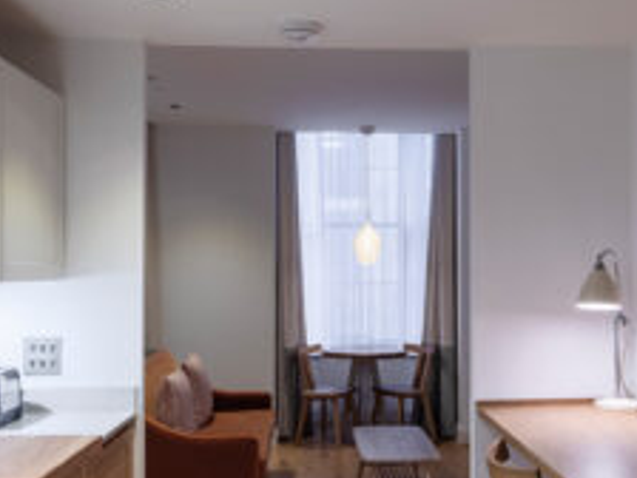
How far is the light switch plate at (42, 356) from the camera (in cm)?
317.8
